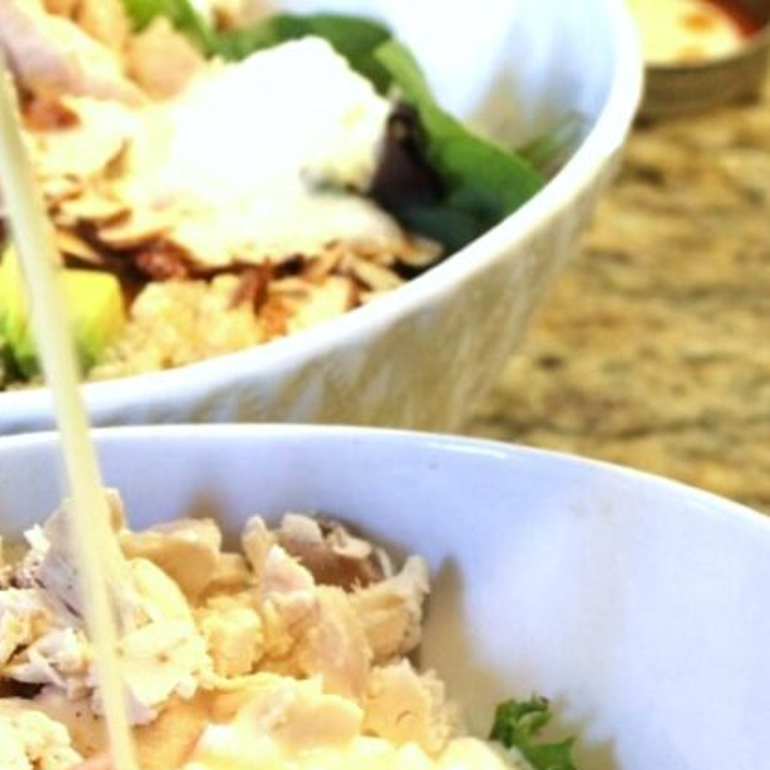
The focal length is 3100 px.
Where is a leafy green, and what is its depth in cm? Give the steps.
Location: (457, 163)
Edge pixels: (388, 43), (490, 226)
Apparent size = √((490 - 388)² + (226 - 43)²) = 210 px
True size ≈ 3.5 cm
Depth = focal length × true size / apparent size = 3100 × 3.5 / 210 = 51.7 cm
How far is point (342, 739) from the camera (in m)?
0.417
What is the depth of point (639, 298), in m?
0.607
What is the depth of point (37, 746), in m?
0.400
